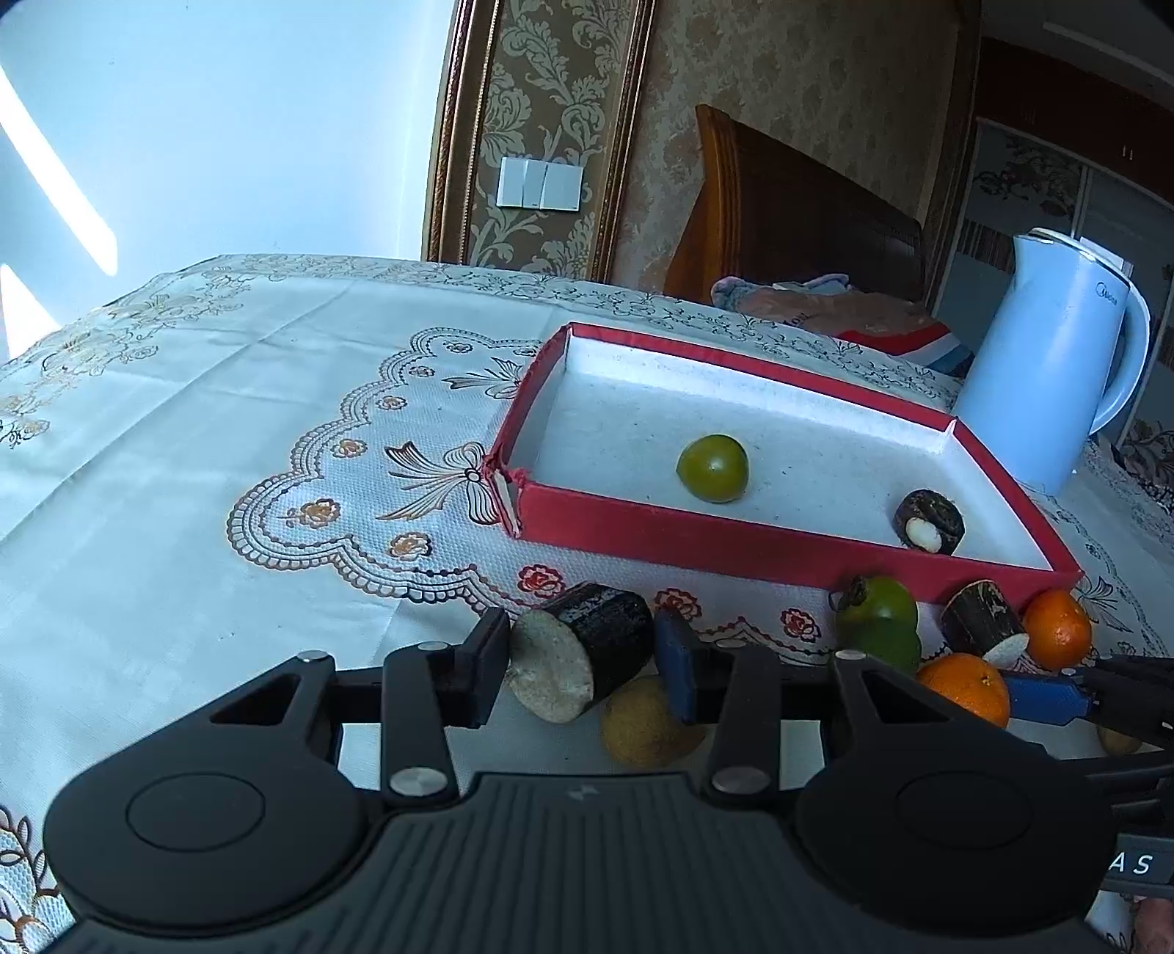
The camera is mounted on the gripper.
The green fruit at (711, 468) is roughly 3 cm across.
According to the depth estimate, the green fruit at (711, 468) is 25 cm from the camera.
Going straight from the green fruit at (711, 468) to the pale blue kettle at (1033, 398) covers 37 cm.
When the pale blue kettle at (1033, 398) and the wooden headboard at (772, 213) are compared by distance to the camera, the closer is the pale blue kettle.
